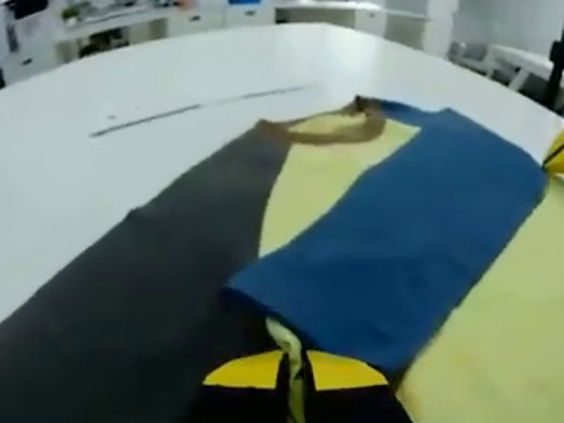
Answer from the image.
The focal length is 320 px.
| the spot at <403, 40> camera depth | 3.263 meters |
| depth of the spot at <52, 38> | 1.497 meters |
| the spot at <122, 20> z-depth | 1.800 meters |
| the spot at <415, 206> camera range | 0.199 meters |
